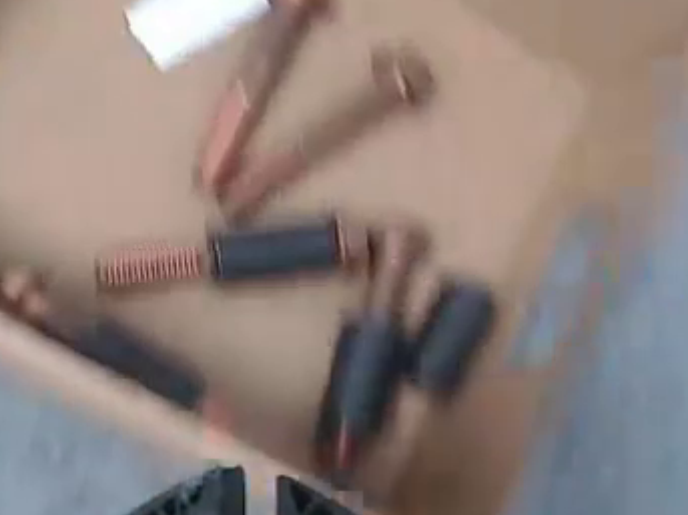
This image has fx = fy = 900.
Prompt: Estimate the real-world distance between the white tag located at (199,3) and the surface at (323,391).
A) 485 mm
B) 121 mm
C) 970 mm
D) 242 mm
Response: B

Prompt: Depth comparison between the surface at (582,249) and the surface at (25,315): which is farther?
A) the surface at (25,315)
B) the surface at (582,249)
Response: B

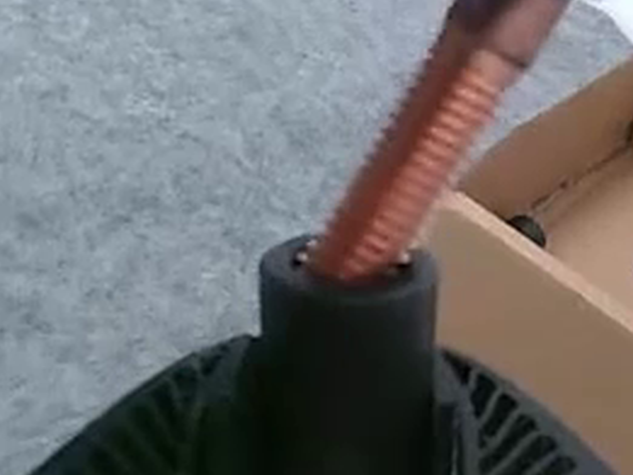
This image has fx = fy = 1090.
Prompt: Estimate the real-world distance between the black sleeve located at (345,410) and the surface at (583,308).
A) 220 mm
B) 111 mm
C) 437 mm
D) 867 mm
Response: A

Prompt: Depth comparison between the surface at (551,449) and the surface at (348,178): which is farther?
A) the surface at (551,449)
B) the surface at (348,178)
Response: B

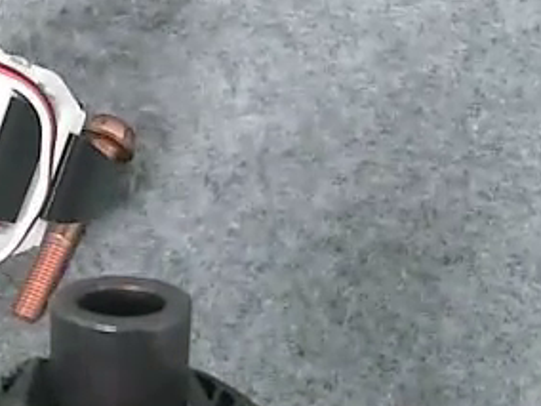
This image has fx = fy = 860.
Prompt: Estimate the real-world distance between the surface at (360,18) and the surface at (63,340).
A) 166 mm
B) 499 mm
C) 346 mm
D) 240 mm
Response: D

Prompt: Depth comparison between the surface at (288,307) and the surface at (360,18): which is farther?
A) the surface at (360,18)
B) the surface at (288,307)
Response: A

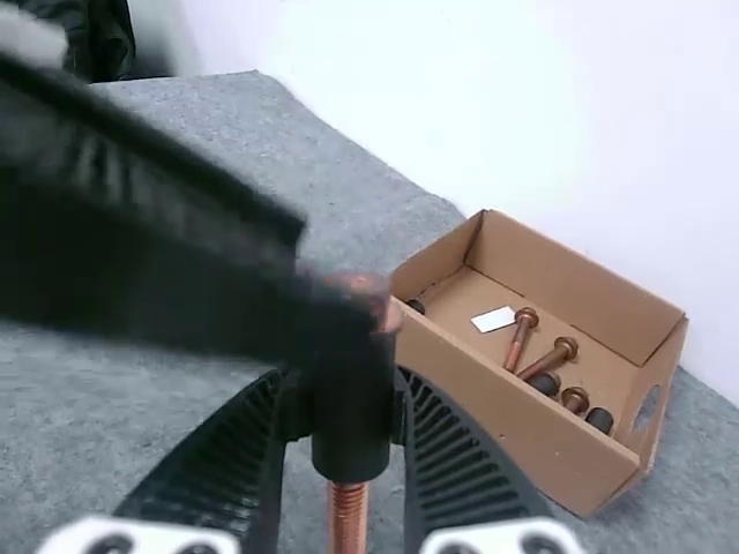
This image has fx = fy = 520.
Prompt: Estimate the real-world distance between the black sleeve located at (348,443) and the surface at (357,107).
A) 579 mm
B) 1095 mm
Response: A

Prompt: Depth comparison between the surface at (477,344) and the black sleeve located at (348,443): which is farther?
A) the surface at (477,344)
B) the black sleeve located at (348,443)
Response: A

